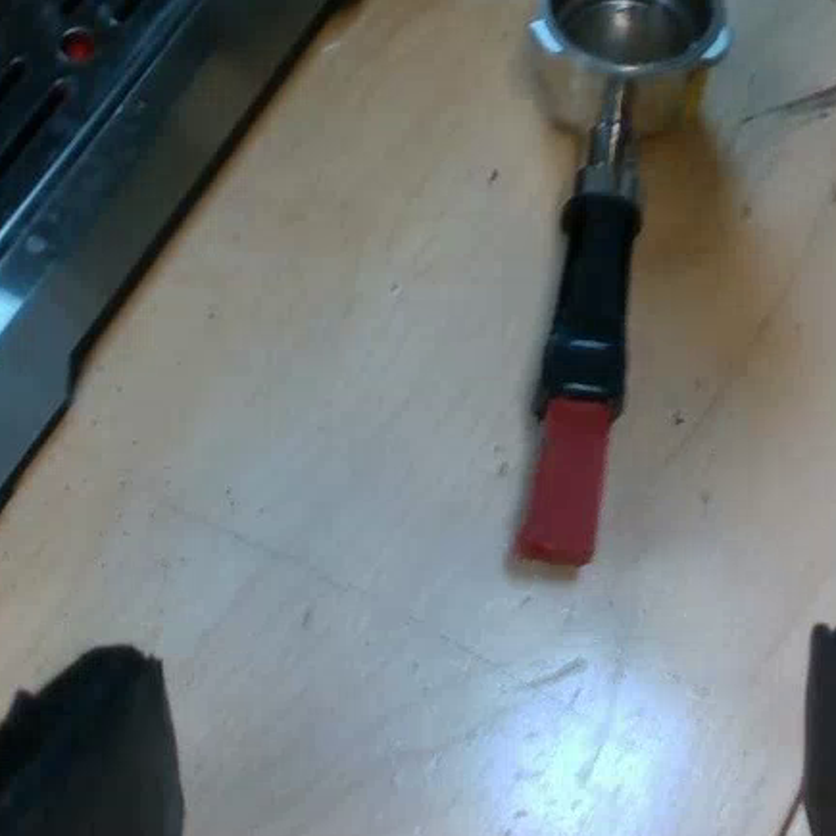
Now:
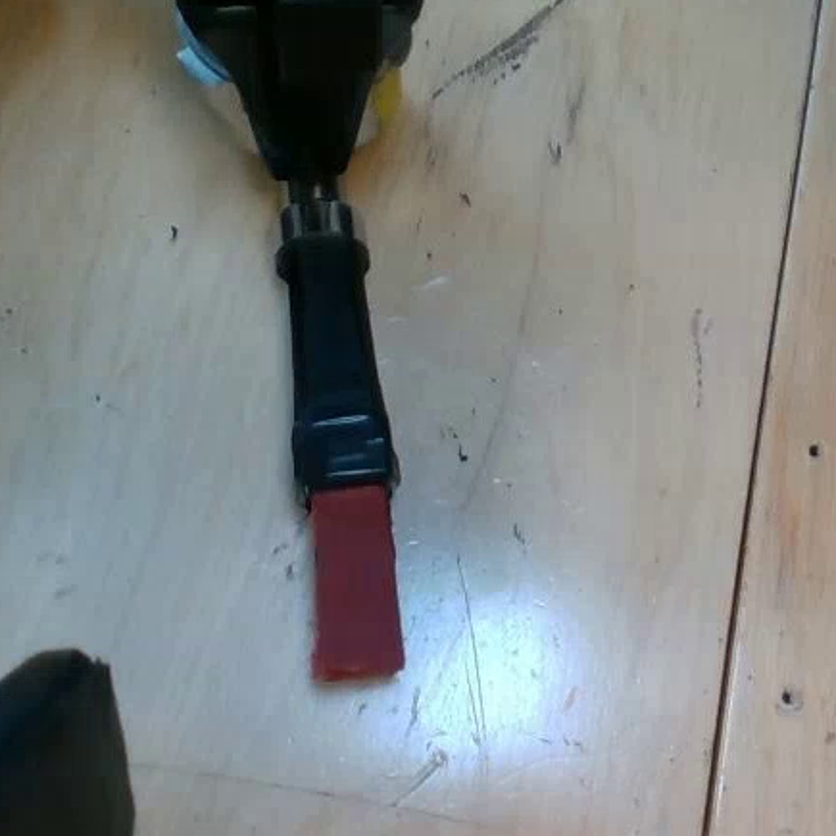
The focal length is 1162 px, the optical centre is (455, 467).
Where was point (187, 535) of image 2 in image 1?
[430, 414]
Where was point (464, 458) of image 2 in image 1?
[679, 421]
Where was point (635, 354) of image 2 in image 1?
out of view
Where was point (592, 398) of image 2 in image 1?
[808, 405]
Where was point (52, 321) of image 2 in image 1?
[376, 219]
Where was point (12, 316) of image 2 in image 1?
[347, 206]
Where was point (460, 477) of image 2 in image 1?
[671, 435]
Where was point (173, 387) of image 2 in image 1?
[455, 296]
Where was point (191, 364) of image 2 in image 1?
[474, 282]
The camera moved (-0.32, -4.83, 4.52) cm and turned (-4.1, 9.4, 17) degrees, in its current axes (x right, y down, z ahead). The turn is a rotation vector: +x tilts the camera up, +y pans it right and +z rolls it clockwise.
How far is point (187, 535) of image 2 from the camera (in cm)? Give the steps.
In image 1: (430, 414)
Lens distortion: small
With the camera's turn undone = (430, 414) rotated by (4.1, -9.4, -17) degrees = (212, 368)
Disparity in y = 368 − 535 = -167 px
Pixels from centre = 368 − 467 = -99 px
Depth = (focal length × move down − pixels from centre × move ahead) / disparity = (1162 × (-4.83) − (-99) × 4.52) / (-167) = (-5612.46 − (-447.48)) / (-167) = -5164.98 / (-167) = 30.9 cm
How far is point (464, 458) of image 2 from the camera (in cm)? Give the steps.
In image 1: (679, 421)
Lens distortion: small
With the camera's turn undone = (679, 421) rotated by (4.1, -9.4, -17) degrees = (454, 305)
Disparity in y = 305 − 458 = -153 px
Pixels from centre = 305 − 467 = -162 px
Depth = (focal length × move down − pixels from centre × move ahead) / disparity = (1162 × (-4.83) − (-162) × 4.52) / (-153) = (-5612.46 − (-732.24)) / (-153) = -4880.22 / (-153) = 31.9 cm
